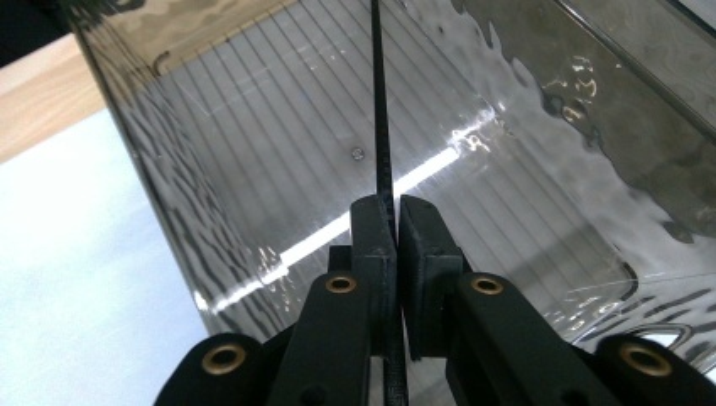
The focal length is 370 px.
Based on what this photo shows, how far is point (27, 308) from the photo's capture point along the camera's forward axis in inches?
7.58

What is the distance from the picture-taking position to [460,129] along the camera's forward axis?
0.641 feet

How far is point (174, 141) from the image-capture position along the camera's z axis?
7.25 inches

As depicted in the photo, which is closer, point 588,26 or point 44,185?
point 588,26

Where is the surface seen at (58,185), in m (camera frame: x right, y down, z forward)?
(-0.175, -0.010, 0.212)

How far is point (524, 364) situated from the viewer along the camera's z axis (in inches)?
2.04

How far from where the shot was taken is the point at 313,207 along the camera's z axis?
0.191 m

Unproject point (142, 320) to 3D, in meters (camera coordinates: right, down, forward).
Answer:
(-0.109, 0.059, 0.184)

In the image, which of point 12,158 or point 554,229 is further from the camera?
point 12,158

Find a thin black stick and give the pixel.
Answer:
(380, 102)

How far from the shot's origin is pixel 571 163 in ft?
0.555

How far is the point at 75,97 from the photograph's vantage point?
0.230 metres

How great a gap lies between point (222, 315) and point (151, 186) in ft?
0.156

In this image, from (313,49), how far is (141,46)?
0.105 metres

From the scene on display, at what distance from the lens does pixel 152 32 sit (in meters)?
0.220

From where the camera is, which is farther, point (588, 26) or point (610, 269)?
point (610, 269)

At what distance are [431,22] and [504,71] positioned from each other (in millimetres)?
58

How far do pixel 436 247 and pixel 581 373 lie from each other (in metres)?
0.035
